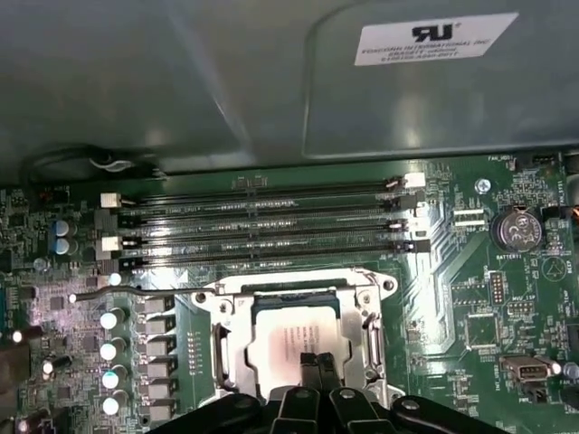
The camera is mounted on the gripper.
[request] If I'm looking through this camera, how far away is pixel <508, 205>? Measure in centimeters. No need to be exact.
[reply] 18 cm.
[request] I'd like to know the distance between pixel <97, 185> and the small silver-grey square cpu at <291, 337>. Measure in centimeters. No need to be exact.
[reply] 13 cm.
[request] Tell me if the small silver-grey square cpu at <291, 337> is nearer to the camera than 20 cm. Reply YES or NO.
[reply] YES.
